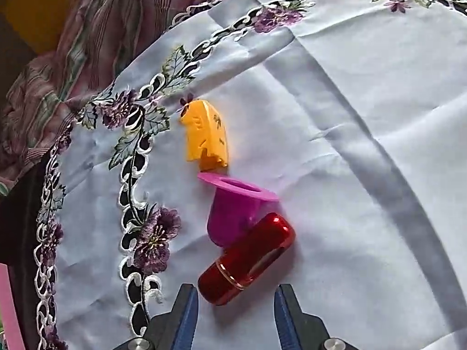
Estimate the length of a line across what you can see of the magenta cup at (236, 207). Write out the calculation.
True span ≈ 5.1 cm
Endpoints: (210, 211), (278, 201)
Apparent span = sqrt((278 - 210)^2 + (211 - 201)^2) = 69 px
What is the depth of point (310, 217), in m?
0.19
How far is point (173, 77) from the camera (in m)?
0.32
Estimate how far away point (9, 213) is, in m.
0.47
